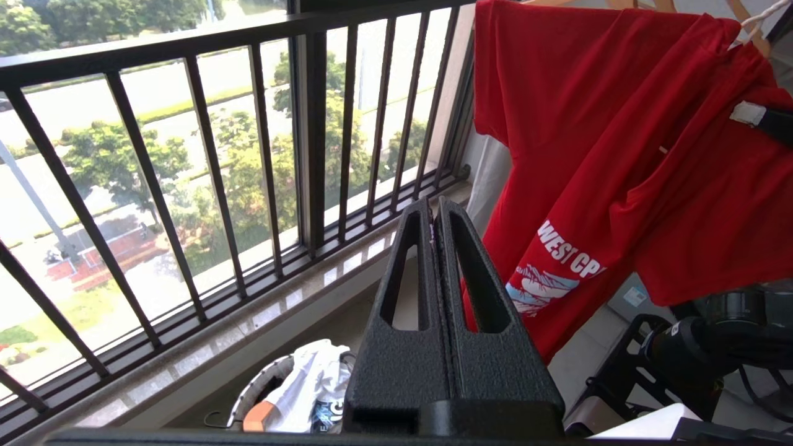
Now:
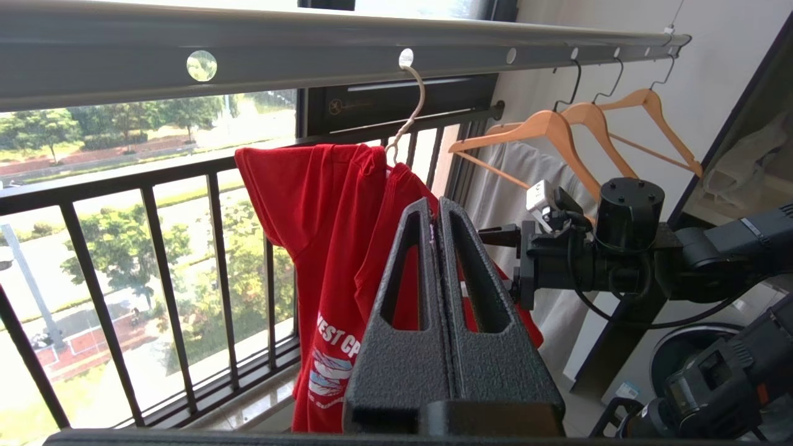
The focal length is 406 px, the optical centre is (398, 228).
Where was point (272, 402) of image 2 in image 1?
[282, 310]
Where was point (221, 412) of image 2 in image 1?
[231, 319]
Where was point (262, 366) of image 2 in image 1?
[269, 275]
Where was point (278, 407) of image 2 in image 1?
[288, 314]
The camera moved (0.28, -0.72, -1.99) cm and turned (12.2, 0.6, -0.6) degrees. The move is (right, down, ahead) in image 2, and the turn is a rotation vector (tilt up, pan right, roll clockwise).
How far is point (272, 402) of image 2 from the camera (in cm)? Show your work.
Match in image 1: (282, 310)
Lens distortion: small
Without the rotation = (282, 310) rotated by (-12.2, -0.6, 0.6) degrees = (268, 405)
Disparity in x = 268 - 272 = -4 px, too small to triangulate
Depth by eye ≈ 129.0 cm
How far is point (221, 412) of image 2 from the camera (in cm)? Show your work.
Match in image 1: (231, 319)
Lens distortion: small
Without the rotation = (231, 319) rotated by (-12.2, -0.6, 0.6) degrees = (212, 415)
Disparity in x = 212 - 221 = -9 px, too small to triangulate
Depth by eye ≈ 124.8 cm
